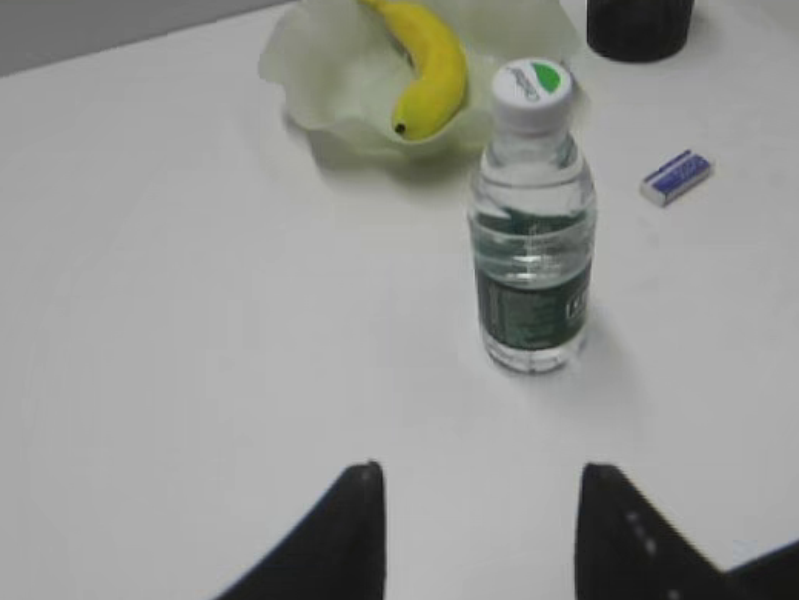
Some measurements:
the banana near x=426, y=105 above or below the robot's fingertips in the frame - Above.
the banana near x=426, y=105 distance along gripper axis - 39.5cm.
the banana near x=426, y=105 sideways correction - 2.8cm to the left.
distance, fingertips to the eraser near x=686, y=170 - 40.5cm.
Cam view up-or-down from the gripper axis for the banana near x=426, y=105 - Up.
